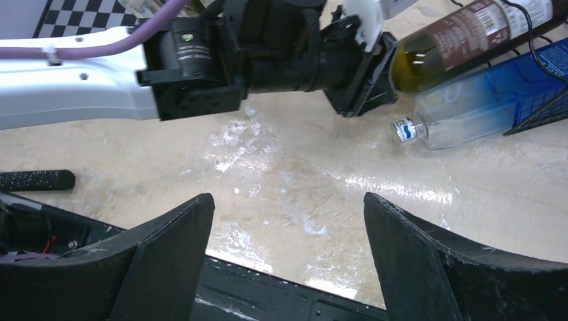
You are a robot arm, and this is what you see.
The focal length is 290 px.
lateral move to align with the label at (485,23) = Right: 22 cm.
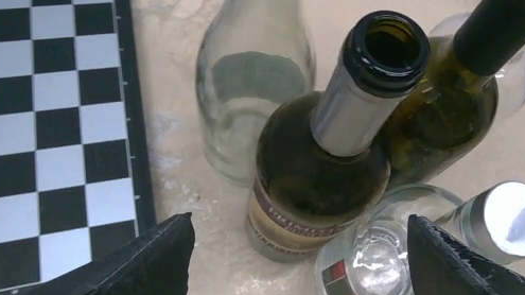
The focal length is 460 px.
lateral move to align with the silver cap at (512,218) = Right: 9 cm.
